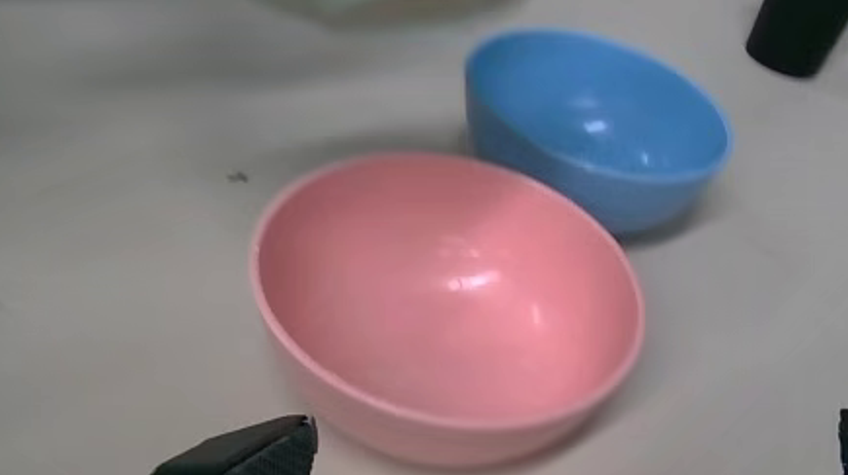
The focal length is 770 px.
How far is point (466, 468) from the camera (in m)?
0.27
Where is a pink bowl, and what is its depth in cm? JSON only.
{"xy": [449, 308], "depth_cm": 31.7}
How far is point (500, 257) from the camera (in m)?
0.32
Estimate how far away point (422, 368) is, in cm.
29.7
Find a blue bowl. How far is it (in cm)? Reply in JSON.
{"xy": [595, 127], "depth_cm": 42.2}
